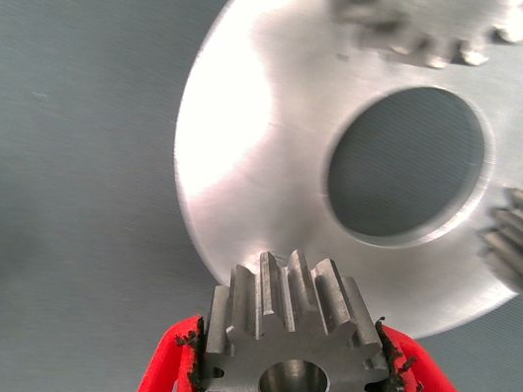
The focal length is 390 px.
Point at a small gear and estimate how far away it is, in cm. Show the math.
Pixel: (295, 355)
Opposite edges: (206, 347), (381, 347)
Apparent span = 381 − 206 = 175 px
Physical span ≈ 3.7 cm
Depth = focal length × physical span / apparent span = 390 × 3.7 / 175 = 8.2 cm
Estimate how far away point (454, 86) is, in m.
0.109
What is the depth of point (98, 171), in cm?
12.1
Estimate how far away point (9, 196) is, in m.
0.124
